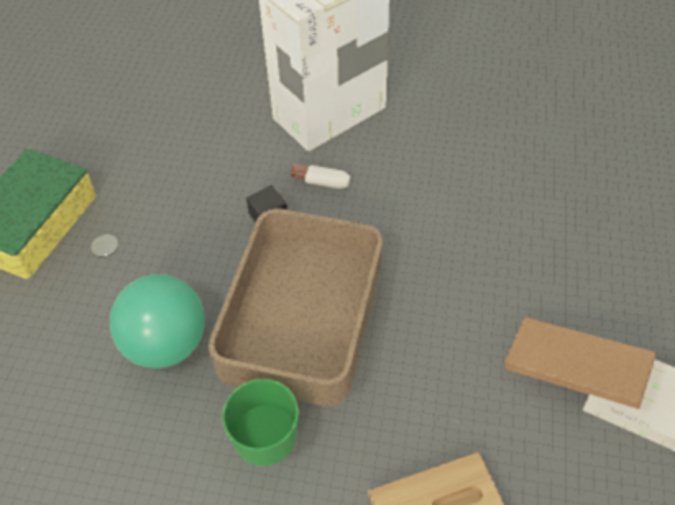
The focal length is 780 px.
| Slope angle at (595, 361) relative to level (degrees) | 14 |
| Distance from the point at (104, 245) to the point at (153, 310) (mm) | 139 |
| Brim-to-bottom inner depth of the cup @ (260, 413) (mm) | 32 |
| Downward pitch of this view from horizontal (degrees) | 54 |
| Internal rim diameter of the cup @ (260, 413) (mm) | 47 |
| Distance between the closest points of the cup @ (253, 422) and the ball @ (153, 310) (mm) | 49 |
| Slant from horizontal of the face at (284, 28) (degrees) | 90 |
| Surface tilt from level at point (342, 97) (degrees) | 90 |
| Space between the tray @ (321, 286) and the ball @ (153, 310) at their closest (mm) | 8 |
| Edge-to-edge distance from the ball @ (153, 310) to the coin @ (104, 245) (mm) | 73 |
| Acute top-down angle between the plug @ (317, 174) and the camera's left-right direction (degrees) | 15 |
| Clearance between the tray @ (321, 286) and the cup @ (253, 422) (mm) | 6 |
